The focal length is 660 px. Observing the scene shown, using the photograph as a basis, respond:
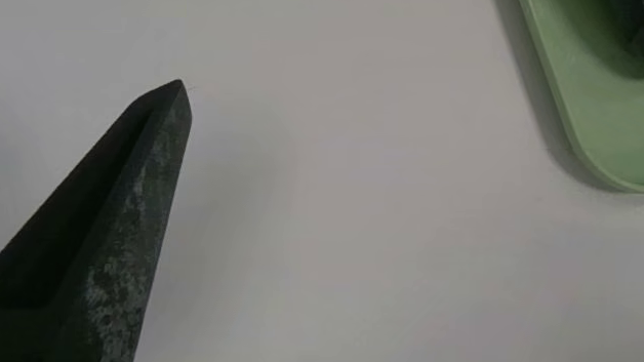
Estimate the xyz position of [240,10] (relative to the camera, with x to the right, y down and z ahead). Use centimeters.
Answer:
(-3.4, -7.2, 27.7)

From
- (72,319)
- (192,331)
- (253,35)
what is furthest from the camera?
(253,35)

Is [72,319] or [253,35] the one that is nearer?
[72,319]

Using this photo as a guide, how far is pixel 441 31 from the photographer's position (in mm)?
280

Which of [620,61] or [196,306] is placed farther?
[620,61]

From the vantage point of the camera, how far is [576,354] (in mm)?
259

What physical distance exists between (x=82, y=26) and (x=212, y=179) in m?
0.083

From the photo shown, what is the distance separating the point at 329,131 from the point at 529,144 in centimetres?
8.5

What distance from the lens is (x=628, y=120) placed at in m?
0.275

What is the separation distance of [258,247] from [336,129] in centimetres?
5.6

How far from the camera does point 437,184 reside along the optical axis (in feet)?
0.881

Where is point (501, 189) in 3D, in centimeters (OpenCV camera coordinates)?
(7.5, 0.3, 27.0)

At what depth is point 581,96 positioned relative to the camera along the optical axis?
10.86 inches

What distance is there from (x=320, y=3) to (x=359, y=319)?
13.1 cm

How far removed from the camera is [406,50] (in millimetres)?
278

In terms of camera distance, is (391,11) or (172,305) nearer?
(172,305)

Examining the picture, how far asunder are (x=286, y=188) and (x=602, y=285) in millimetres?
134

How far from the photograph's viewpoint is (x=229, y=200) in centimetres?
26.4

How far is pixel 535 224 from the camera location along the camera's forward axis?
26.7 centimetres

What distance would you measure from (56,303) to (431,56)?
0.732ft

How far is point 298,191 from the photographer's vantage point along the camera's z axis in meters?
0.266

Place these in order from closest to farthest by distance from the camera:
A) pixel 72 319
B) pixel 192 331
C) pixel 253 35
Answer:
pixel 72 319, pixel 192 331, pixel 253 35

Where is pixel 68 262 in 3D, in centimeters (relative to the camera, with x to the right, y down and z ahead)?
(-3.1, 1.0, 8.6)
